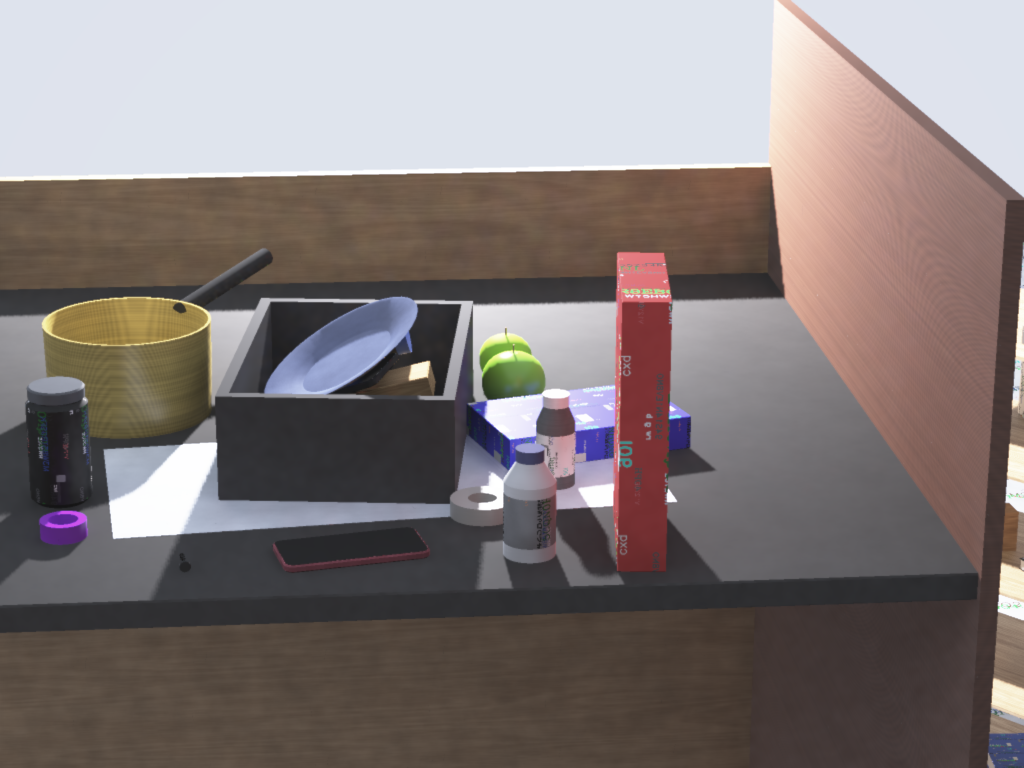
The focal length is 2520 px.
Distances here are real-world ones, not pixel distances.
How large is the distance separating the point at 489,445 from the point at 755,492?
32.0 centimetres

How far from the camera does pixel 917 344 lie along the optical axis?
280.0 cm

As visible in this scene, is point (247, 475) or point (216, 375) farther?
point (216, 375)

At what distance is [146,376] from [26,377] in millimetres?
301

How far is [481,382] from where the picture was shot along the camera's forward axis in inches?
124.54

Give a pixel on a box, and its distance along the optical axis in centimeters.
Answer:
[642,411], 252.2 centimeters

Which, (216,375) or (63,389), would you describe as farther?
(216,375)

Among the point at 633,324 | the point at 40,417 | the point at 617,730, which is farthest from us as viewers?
the point at 617,730

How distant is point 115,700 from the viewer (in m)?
3.766

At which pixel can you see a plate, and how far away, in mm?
(344, 348), 2897 mm

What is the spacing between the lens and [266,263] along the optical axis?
10.514ft

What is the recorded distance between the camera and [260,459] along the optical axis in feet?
9.019

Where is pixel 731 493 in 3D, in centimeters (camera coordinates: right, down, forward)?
(24.3, 12.1, 279.3)

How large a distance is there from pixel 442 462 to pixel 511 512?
0.585ft

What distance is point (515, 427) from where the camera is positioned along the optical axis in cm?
288.1

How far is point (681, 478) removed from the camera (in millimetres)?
2837

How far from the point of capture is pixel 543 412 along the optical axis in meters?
2.785

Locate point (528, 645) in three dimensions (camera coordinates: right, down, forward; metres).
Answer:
(0.025, 0.394, 3.801)

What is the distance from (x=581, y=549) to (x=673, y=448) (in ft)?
1.075
